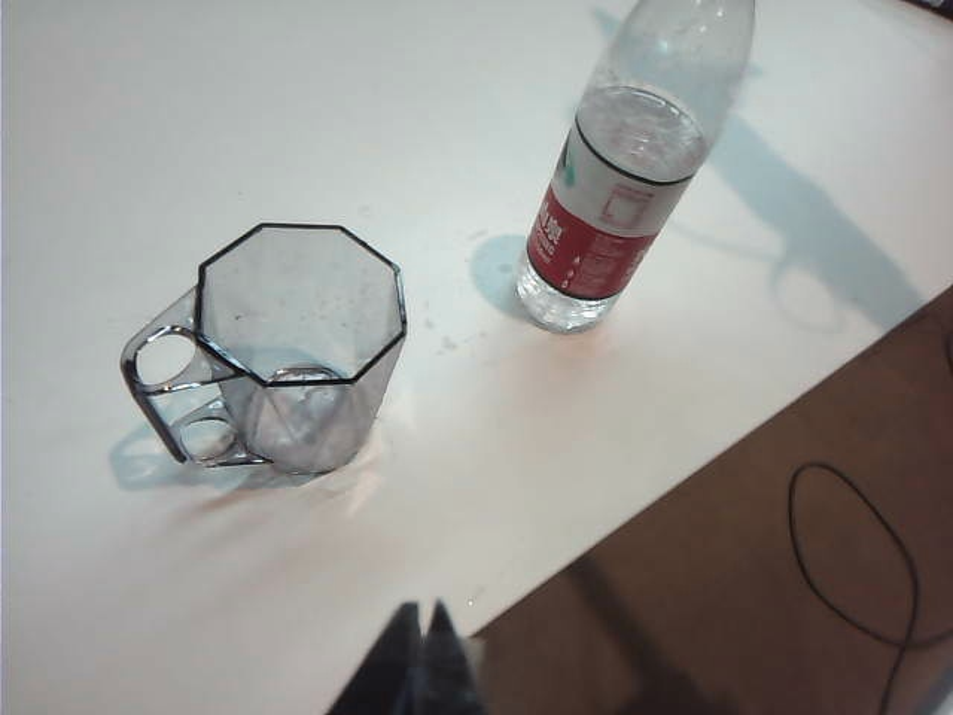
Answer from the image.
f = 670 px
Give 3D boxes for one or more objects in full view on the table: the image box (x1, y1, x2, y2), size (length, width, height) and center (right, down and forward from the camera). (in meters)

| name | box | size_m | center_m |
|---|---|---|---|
| clear plastic mug | [121, 223, 407, 474] | [0.104, 0.078, 0.102] | [-0.090, 0.004, 0.301] |

